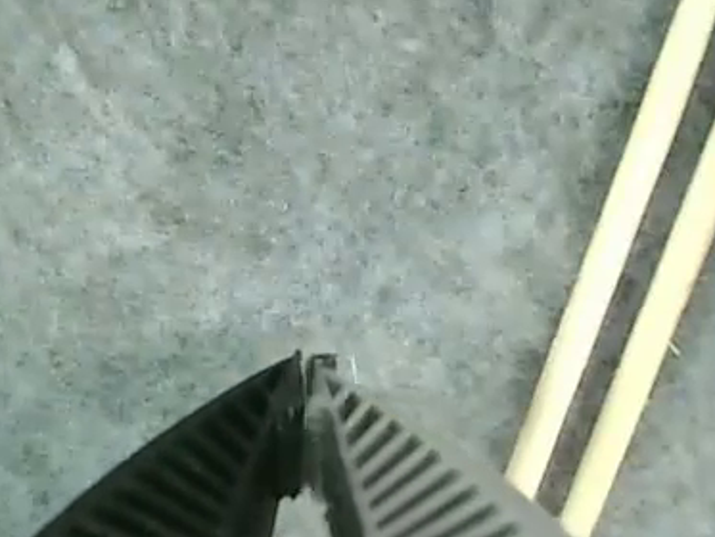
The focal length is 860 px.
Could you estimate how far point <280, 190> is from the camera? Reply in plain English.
The range from the camera to point <280, 190> is 0.136 m.

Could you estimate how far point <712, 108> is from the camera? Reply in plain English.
The range from the camera to point <712, 108> is 0.123 m.

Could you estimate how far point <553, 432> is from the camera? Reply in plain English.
The range from the camera to point <553, 432> is 0.139 m.

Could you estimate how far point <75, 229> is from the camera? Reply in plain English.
The range from the camera to point <75, 229> is 0.143 m.

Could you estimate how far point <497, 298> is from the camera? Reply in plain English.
The range from the camera to point <497, 298> is 0.137 m.

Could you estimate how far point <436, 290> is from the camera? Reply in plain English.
The range from the camera to point <436, 290> is 0.138 m.

